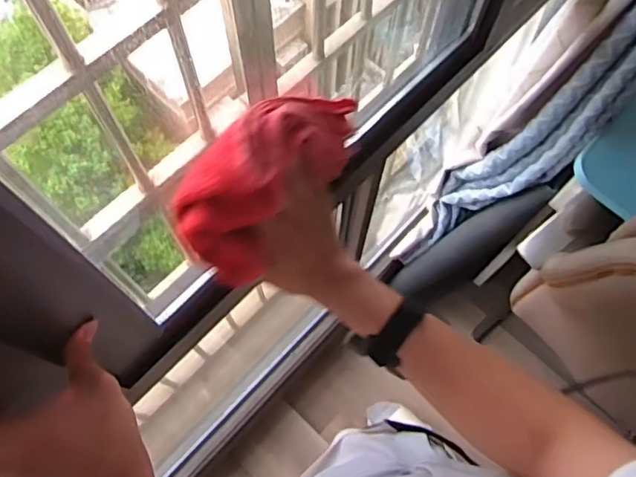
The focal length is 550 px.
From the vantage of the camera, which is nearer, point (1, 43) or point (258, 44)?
point (1, 43)

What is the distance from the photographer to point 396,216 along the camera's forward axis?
1503 millimetres

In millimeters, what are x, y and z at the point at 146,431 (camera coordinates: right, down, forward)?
(-434, 489, 1405)

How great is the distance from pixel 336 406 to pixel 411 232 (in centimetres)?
51.4

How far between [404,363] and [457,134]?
90.9 cm

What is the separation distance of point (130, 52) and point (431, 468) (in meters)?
0.678

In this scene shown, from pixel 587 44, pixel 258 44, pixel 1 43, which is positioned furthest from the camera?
pixel 587 44

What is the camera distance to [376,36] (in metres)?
0.988

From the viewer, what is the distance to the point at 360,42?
0.965m

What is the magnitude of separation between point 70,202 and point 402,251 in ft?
2.925

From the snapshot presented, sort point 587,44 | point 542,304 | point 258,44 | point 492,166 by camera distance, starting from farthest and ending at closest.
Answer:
1. point 492,166
2. point 542,304
3. point 587,44
4. point 258,44

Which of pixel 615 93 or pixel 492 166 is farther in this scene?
pixel 492 166

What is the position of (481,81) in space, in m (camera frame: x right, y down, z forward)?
(0.344, -0.330, 1.164)

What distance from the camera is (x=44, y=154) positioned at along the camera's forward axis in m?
0.824

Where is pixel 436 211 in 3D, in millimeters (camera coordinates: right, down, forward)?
(304, -70, 1421)

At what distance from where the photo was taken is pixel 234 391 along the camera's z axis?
1.368 m

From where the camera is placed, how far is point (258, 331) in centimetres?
158.4

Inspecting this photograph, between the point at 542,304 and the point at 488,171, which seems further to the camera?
the point at 488,171

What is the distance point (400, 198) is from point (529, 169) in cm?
40.5

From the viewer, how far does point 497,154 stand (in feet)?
3.921

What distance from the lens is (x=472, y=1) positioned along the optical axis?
625 mm

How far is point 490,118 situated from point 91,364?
3.317ft

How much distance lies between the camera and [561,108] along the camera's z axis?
38.69 inches
